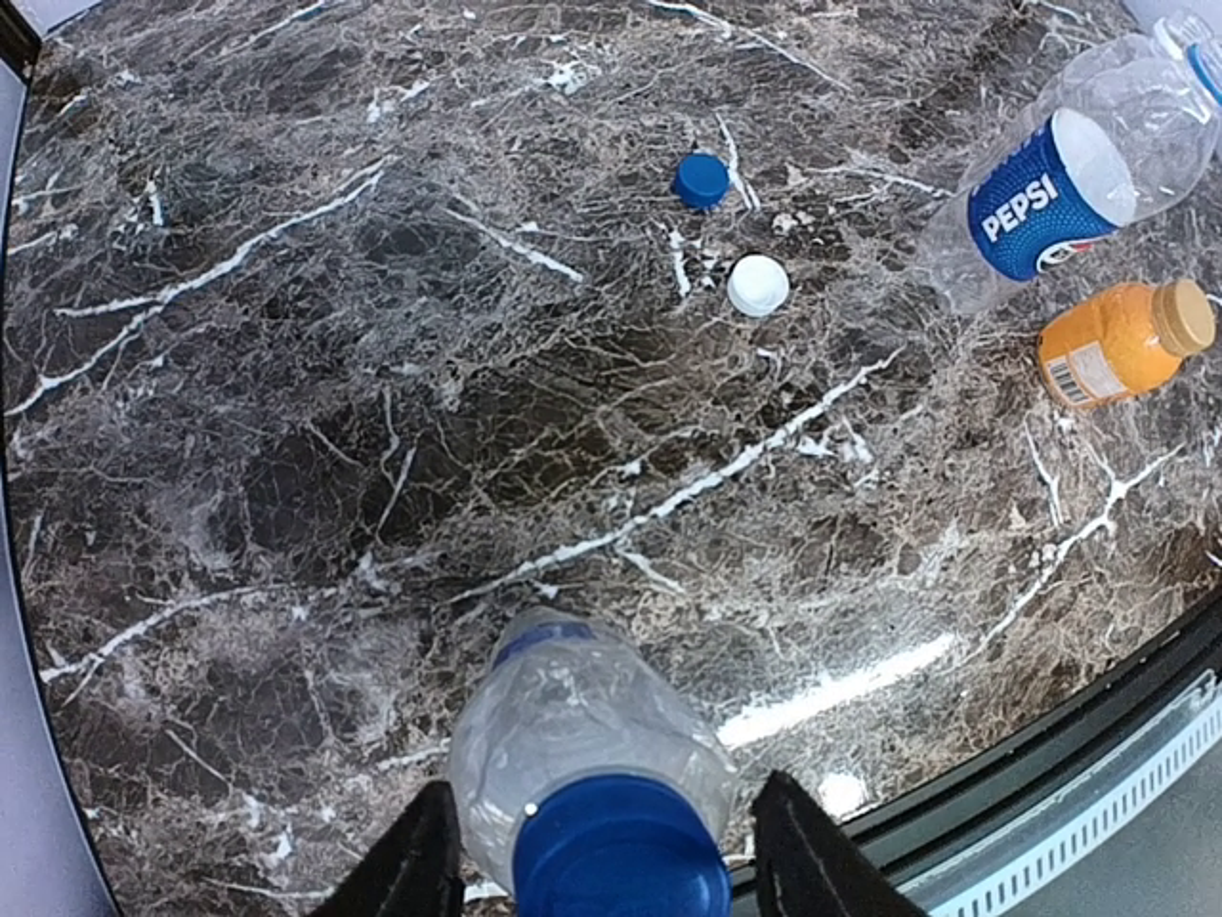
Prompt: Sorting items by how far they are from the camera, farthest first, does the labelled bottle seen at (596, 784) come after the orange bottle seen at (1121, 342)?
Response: Yes.

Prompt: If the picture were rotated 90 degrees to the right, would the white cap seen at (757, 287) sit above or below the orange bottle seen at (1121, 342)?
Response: Above.

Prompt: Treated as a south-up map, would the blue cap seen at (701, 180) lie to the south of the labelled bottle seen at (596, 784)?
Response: Yes.

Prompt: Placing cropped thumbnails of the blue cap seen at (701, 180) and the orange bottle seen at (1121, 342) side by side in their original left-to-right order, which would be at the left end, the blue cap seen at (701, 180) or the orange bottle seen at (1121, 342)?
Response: The blue cap.

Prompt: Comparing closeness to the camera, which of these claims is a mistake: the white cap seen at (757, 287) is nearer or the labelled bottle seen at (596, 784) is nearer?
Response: The white cap is nearer.

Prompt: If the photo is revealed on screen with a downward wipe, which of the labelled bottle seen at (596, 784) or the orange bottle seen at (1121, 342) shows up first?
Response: The orange bottle.

